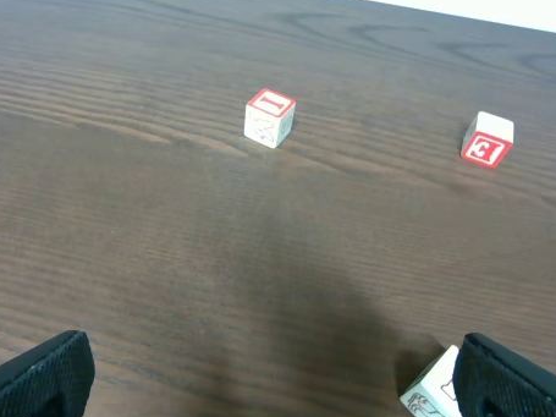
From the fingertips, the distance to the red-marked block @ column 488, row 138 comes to 29.8cm.
